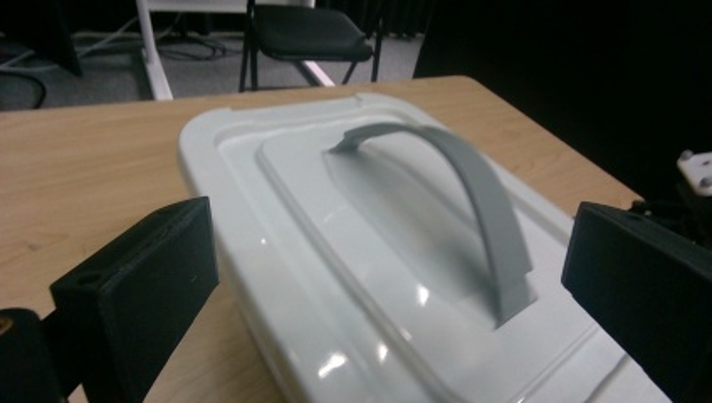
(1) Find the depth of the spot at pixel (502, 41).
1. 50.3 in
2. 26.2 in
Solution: 1
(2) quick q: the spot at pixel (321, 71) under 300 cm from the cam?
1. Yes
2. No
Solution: 1
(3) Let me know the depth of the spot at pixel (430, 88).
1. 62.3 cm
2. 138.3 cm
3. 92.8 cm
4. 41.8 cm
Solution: 1
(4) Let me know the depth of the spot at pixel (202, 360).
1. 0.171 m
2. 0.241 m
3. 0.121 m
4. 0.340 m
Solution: 2
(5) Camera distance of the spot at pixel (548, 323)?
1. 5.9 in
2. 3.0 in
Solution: 1
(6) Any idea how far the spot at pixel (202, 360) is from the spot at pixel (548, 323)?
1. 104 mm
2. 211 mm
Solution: 2
